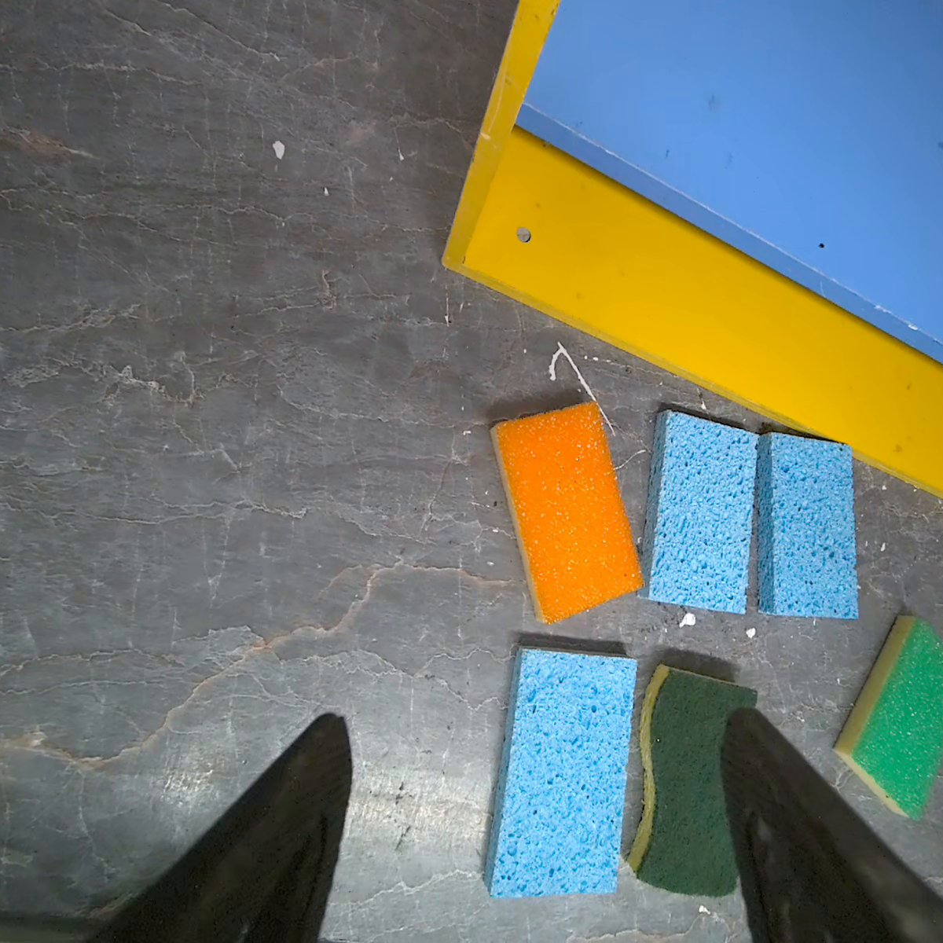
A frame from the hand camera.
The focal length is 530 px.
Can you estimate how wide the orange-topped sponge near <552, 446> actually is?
Roughly 6.9cm.
